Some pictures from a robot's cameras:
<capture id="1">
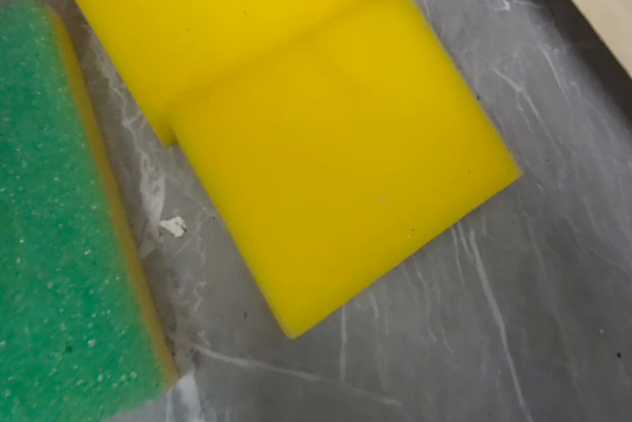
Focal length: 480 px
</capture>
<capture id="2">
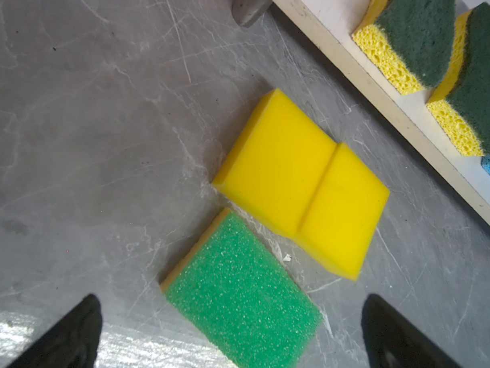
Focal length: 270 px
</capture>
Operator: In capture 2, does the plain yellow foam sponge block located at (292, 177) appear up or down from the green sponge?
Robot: Up
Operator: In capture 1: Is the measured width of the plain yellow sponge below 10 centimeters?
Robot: Yep
